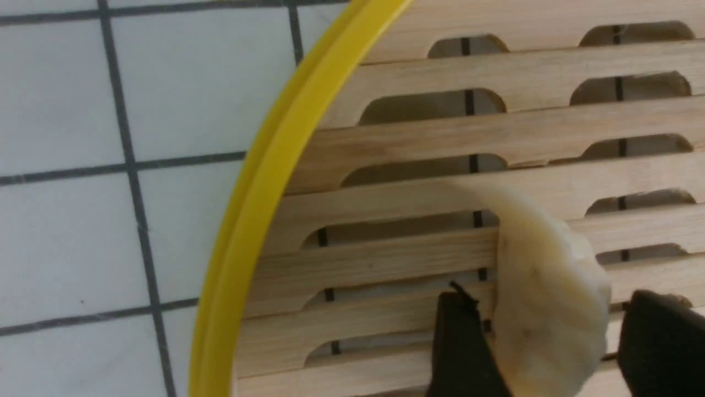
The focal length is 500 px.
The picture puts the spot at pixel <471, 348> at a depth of 3.4 inches.
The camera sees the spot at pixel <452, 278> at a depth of 5.0 inches.
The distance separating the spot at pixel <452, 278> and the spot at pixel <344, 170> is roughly 1.5 inches.
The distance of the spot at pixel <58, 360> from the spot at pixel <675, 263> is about 6.6 inches.
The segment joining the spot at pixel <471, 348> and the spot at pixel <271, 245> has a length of 2.0 inches.
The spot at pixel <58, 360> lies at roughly 5.4 inches from the camera.
